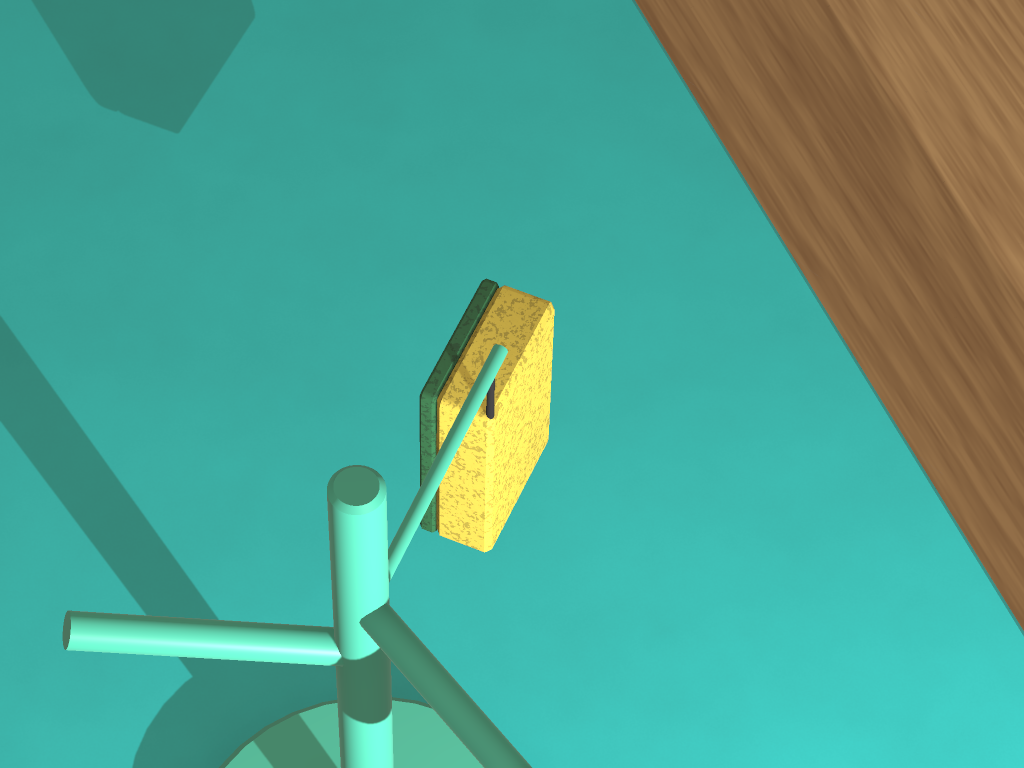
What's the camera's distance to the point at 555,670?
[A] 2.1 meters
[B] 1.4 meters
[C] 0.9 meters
B
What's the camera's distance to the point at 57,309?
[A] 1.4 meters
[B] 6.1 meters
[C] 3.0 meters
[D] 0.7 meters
A
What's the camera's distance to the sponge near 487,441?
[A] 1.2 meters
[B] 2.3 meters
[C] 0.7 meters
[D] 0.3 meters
A
